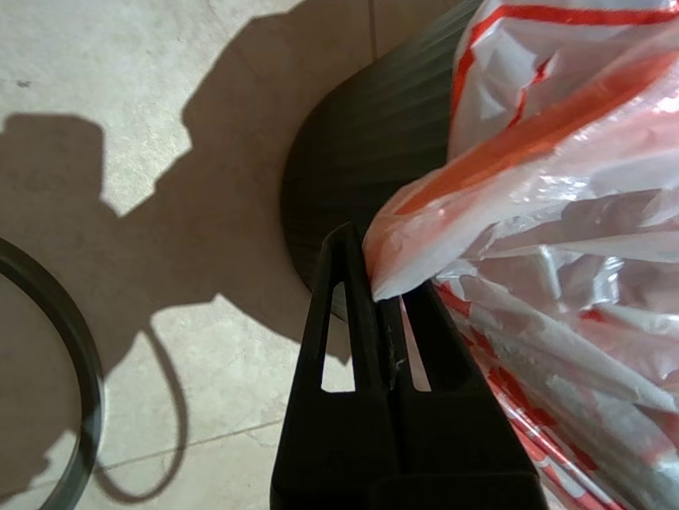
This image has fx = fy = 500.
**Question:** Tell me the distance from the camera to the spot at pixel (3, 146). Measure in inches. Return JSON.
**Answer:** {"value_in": 12}

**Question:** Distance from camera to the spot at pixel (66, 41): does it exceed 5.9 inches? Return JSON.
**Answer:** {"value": true}

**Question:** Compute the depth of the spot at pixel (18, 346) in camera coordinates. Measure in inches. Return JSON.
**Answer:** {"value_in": 12}

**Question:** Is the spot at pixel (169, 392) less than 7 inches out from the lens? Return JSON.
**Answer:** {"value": false}

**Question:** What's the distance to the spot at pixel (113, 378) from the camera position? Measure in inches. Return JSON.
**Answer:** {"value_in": 13}

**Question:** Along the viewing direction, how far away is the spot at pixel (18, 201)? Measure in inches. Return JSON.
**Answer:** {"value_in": 12}

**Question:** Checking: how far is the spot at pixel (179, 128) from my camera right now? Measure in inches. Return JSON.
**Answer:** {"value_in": 13}

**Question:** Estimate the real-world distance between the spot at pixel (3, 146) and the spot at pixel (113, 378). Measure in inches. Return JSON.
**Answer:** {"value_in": 6}

